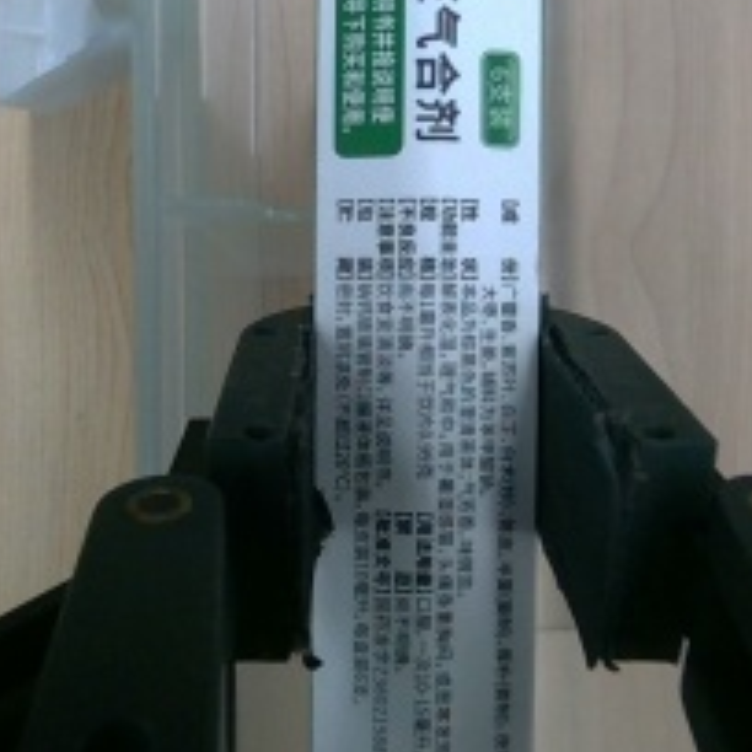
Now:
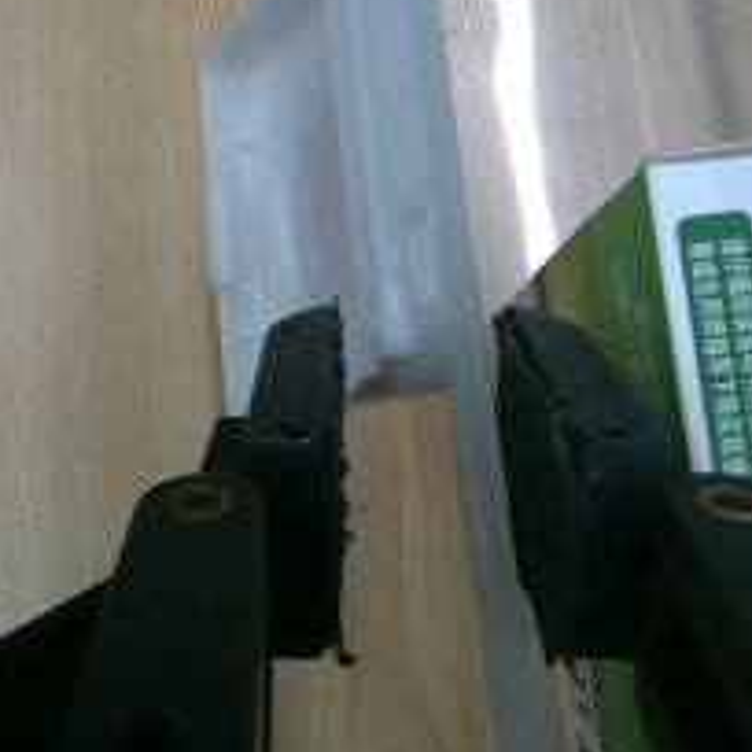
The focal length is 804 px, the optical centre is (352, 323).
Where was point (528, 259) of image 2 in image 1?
hidden
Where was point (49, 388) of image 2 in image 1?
out of view
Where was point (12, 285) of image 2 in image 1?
out of view
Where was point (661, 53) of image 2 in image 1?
out of view
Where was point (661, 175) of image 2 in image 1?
out of view
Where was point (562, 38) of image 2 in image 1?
out of view
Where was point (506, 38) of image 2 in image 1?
out of view
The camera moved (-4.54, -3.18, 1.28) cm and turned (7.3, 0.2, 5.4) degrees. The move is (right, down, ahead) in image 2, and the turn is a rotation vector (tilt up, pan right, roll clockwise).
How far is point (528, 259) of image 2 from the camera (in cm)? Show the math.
Match in image 1: hidden, so can't triangulate
Depth ≈ 19.1 cm
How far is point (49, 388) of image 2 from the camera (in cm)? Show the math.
Match in image 1: out of view, so can't triangulate
Depth ≈ 18.8 cm
